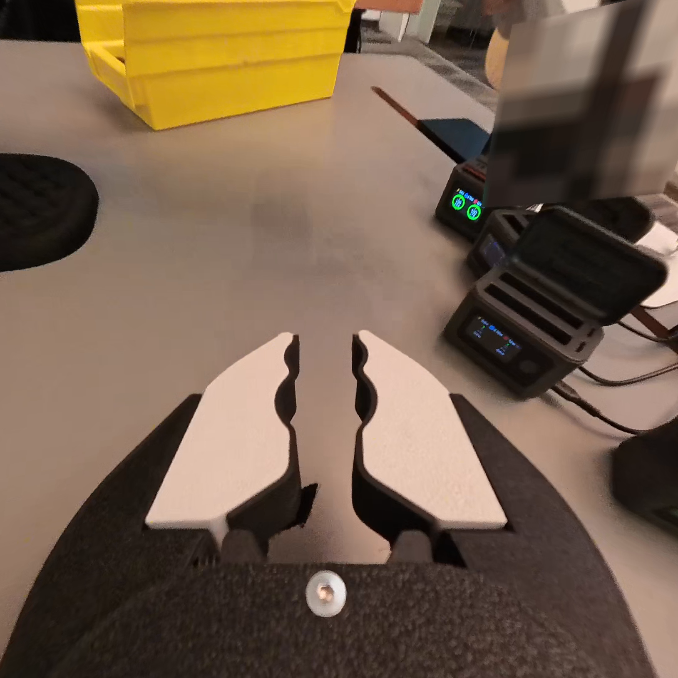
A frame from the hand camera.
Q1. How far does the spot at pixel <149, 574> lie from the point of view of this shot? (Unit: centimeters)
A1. Around 5.2 cm

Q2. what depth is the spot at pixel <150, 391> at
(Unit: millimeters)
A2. Around 188 mm

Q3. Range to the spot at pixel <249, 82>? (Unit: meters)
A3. Around 0.406 m

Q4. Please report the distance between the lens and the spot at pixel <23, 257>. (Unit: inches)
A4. Around 8.8 in

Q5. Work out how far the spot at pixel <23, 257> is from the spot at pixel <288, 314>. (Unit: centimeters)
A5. Around 18.4 cm

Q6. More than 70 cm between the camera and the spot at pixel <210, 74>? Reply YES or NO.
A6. NO

